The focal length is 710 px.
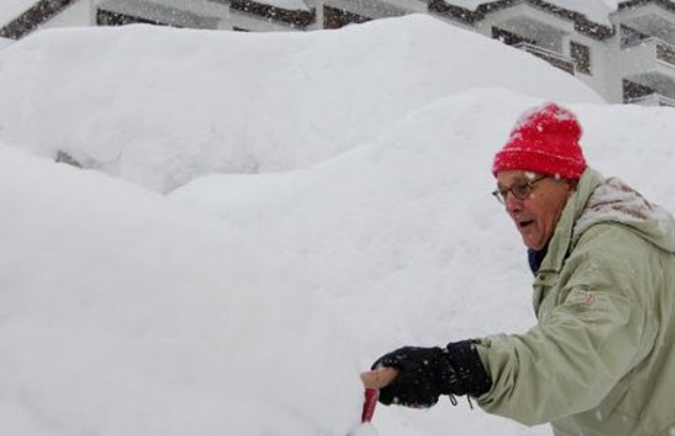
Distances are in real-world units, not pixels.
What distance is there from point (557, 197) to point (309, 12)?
1790 cm

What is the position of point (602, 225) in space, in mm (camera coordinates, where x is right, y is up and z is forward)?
(688, -19, 1833)

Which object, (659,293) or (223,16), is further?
(223,16)

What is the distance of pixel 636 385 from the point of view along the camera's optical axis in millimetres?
1832

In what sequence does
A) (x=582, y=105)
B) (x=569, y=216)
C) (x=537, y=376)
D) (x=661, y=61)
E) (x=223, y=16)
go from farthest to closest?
1. (x=661, y=61)
2. (x=223, y=16)
3. (x=582, y=105)
4. (x=569, y=216)
5. (x=537, y=376)

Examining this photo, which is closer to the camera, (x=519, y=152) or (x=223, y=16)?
(x=519, y=152)

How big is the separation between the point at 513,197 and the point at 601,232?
14.7 inches

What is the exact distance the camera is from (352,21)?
19764 mm

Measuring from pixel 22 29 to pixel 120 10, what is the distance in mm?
4246

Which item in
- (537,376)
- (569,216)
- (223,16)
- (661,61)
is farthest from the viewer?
(661,61)

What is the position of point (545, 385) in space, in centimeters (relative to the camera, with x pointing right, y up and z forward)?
(46, -37, 157)

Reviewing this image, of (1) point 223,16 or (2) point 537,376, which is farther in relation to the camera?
(1) point 223,16

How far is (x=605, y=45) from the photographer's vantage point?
2601 centimetres

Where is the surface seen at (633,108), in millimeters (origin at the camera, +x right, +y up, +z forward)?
(2501, 924, 5978)

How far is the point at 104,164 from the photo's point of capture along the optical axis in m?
10.5

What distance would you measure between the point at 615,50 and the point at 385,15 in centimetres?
1011

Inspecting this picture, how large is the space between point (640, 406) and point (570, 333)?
0.41 meters

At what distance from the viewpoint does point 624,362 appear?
1.69 meters

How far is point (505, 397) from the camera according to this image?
158cm

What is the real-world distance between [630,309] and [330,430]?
78 centimetres

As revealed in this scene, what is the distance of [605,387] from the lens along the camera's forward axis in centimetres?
166

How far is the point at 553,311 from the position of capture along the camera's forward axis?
5.67 feet

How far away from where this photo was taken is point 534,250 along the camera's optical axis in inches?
87.2
